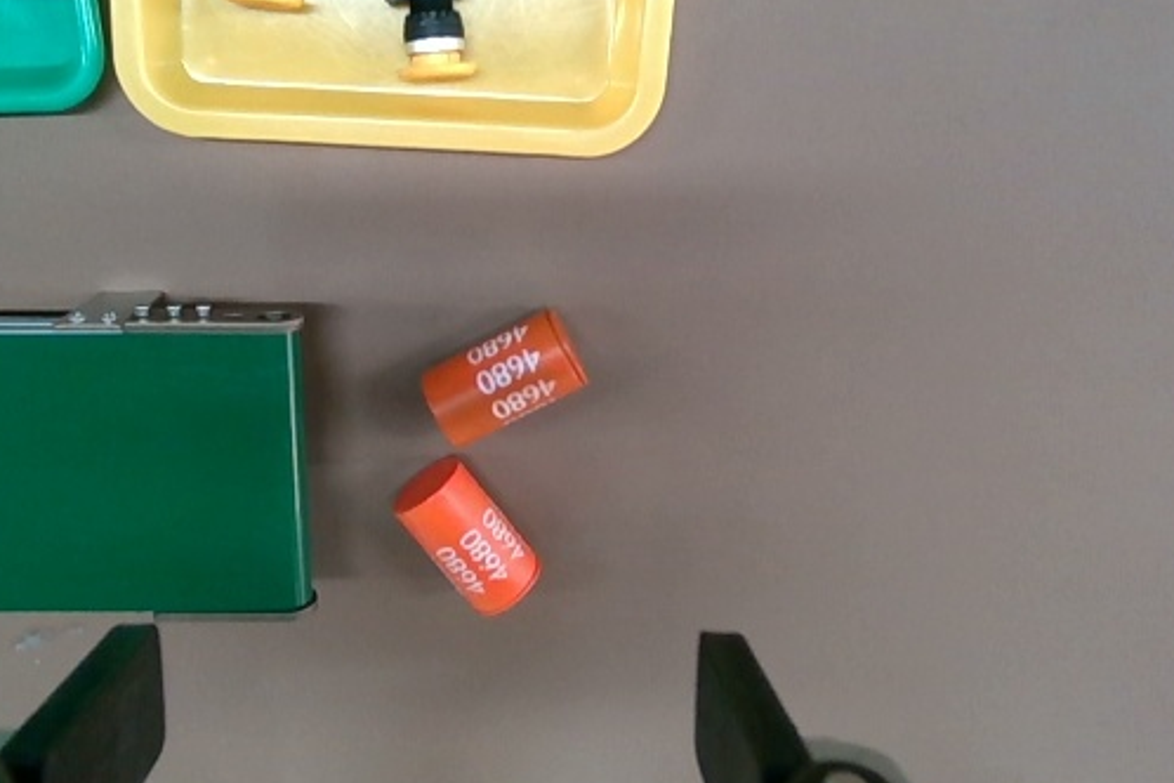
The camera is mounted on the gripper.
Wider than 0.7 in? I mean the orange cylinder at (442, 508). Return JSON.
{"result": true}
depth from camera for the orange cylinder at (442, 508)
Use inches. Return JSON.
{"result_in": 19.3}
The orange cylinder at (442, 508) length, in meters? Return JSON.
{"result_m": 0.090}
